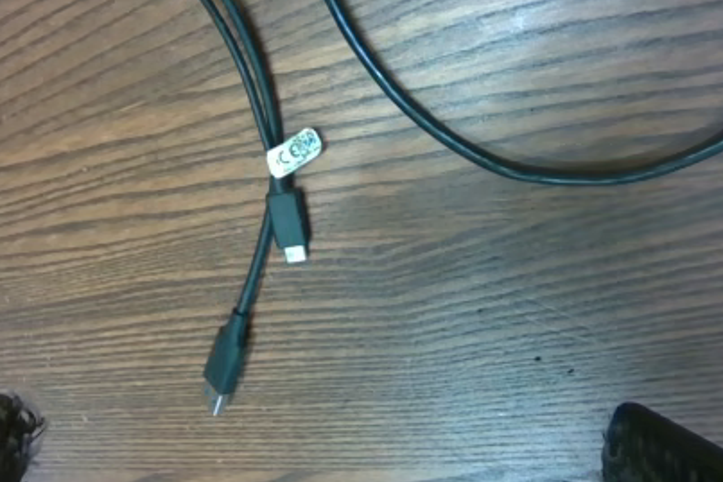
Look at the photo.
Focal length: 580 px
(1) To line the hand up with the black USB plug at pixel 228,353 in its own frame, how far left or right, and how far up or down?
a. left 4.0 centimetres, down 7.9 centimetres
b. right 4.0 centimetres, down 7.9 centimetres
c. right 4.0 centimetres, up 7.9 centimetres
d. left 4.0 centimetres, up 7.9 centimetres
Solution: a
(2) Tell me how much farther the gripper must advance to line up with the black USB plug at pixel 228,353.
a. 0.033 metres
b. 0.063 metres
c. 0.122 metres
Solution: c
